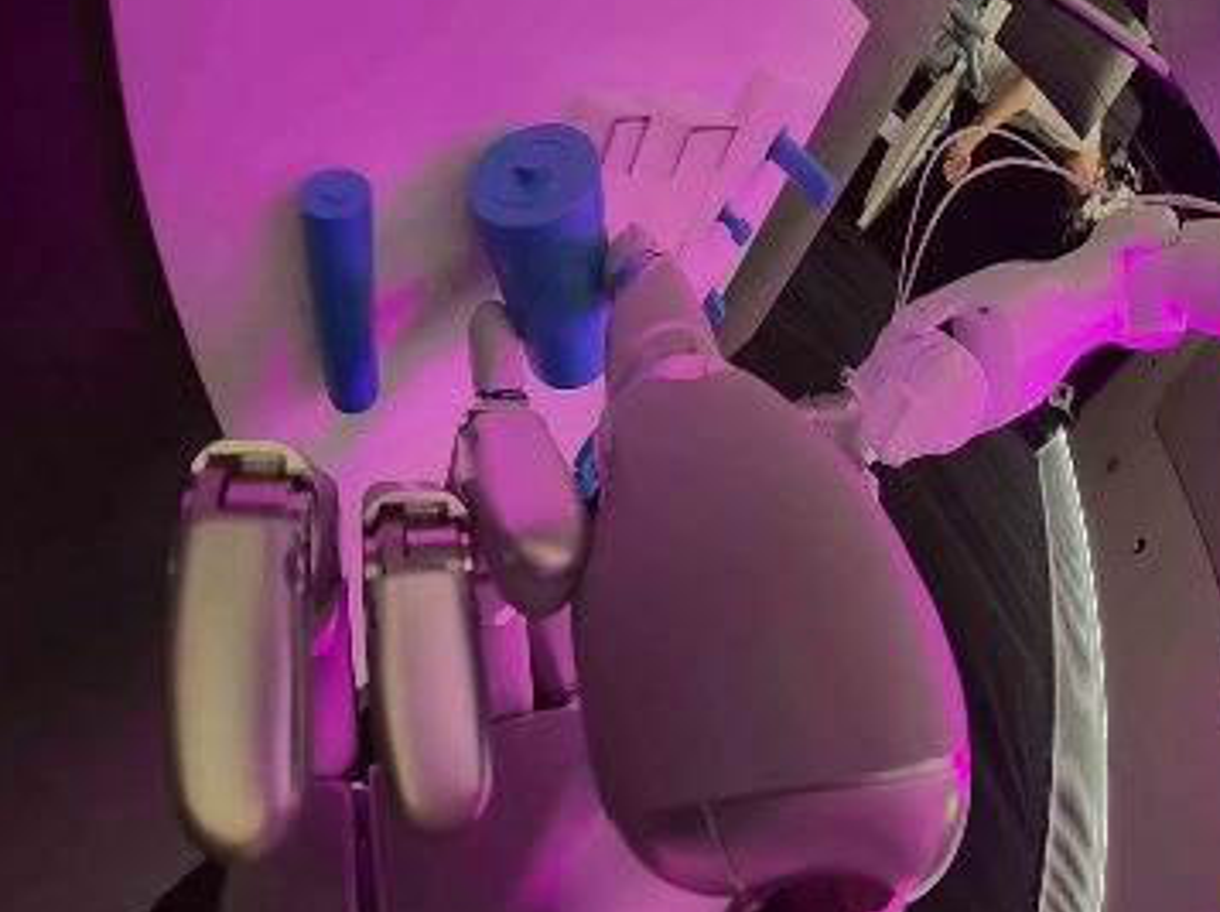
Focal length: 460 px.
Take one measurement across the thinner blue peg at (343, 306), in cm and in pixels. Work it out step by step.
True span ≈ 4.8 cm
Opposite edges: (334, 172), (350, 411)
Span in the image = √((350 - 334)² + (411 - 172)²) = 240 px
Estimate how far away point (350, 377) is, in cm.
10.1
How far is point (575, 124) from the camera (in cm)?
12.7
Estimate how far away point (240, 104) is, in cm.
5.6
